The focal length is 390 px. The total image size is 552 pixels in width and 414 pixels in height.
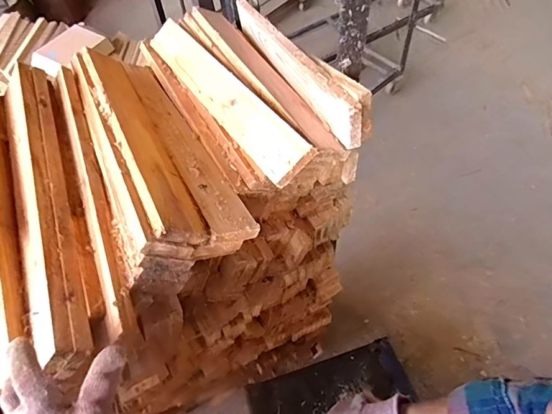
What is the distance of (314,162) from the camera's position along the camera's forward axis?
22.52 inches

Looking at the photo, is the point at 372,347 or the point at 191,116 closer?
the point at 191,116

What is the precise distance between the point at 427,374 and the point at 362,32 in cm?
180.6

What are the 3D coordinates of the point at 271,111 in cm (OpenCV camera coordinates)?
(-0.6, -14.5, 58.7)

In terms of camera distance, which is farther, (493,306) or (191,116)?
(493,306)

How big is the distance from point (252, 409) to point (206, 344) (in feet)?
1.129

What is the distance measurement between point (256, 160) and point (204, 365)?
0.716 meters

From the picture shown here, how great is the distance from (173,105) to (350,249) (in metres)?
1.652

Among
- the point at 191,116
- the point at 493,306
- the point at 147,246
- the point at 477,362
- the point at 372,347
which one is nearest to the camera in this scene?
the point at 147,246

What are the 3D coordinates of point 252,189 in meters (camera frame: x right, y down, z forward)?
(-0.037, -0.027, 0.599)

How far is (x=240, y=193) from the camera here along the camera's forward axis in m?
0.591

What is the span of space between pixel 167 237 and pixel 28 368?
0.179 meters

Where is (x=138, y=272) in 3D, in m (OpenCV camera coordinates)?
(-0.163, 0.078, 0.460)

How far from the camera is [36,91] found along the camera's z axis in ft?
2.022

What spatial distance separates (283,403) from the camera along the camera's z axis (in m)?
1.191

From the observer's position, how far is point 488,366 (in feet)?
6.208

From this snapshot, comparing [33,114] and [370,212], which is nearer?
[33,114]

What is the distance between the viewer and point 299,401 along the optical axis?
119.7 centimetres

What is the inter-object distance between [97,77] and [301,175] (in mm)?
387

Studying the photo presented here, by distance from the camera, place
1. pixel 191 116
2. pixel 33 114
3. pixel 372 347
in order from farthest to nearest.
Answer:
pixel 372 347, pixel 191 116, pixel 33 114

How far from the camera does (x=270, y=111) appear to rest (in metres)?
0.588

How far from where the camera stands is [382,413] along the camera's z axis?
1.462 feet

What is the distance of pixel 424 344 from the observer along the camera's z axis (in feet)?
6.492
